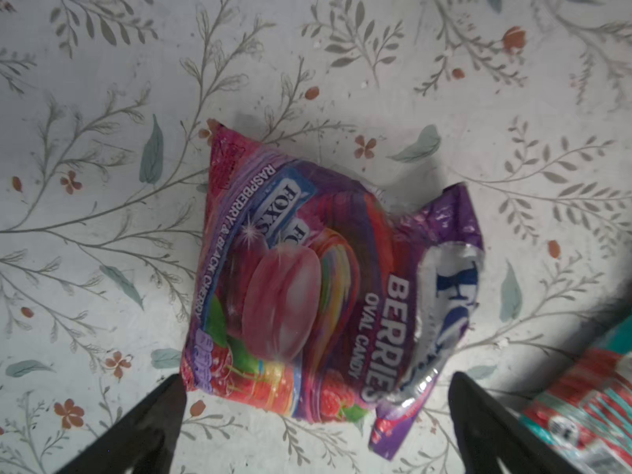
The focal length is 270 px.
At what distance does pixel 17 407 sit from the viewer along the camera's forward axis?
164 millimetres

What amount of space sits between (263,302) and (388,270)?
50mm

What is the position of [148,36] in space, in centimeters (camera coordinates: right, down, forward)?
(-8.9, -10.0, 14.1)

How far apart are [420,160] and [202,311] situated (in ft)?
0.41

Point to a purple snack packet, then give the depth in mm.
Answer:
(306, 279), 102 mm

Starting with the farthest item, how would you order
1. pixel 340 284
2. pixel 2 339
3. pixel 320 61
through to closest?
pixel 2 339 > pixel 320 61 > pixel 340 284

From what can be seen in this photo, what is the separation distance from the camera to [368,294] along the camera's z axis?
0.334 feet

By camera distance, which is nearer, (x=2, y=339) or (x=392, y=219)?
(x=392, y=219)

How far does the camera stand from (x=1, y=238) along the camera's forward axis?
0.509ft

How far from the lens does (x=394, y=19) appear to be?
0.13m

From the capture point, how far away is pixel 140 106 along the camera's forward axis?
0.14m

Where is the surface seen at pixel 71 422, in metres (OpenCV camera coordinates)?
(-0.151, 0.107, 0.163)

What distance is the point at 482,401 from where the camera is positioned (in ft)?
0.25

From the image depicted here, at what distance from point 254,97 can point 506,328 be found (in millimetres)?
179

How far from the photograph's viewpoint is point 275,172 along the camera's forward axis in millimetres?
111

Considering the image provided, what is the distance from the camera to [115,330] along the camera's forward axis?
157 millimetres

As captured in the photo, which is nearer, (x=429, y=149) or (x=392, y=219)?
(x=392, y=219)

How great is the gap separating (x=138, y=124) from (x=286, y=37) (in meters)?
0.09
